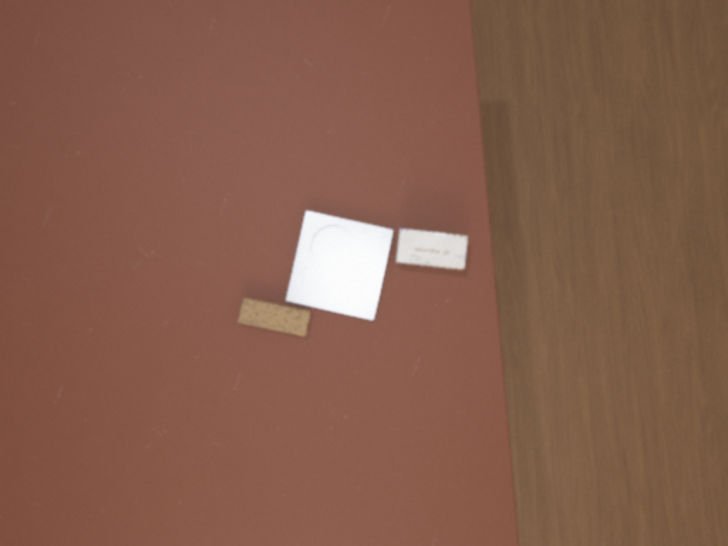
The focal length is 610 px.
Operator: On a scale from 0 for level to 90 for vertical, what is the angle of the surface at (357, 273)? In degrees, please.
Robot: ~0°
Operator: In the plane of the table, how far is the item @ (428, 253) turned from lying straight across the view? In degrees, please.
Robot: ~6°
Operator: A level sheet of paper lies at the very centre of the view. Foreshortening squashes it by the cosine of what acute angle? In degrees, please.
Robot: ~2°
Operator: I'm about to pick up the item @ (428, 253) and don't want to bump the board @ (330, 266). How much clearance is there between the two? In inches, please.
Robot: ~0.3 in
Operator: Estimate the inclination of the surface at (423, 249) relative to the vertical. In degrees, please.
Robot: ~90°
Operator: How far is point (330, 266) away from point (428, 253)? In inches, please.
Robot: ~4.6 in
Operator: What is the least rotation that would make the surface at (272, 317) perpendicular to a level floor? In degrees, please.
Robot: ~90°
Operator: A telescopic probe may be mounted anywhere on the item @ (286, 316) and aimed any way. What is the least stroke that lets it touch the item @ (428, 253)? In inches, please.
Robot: ~4.5 in
